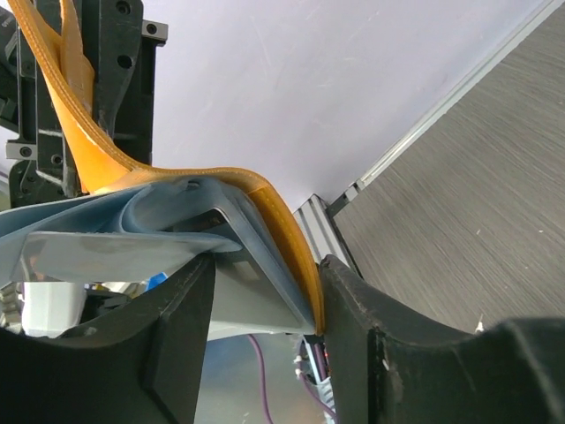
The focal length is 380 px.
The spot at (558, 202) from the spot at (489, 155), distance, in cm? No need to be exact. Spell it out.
Twelve centimetres.
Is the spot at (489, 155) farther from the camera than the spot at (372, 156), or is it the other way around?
The spot at (372, 156).
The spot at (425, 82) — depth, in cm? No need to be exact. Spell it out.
Seventy centimetres.
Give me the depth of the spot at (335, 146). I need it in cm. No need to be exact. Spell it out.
Seventy-four centimetres.
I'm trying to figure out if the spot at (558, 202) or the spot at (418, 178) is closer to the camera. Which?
The spot at (558, 202).
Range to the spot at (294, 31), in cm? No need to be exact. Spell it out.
Sixty centimetres.
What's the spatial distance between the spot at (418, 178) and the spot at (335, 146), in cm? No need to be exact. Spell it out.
Nineteen centimetres.
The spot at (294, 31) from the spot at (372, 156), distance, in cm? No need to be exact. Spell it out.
Twenty-nine centimetres.
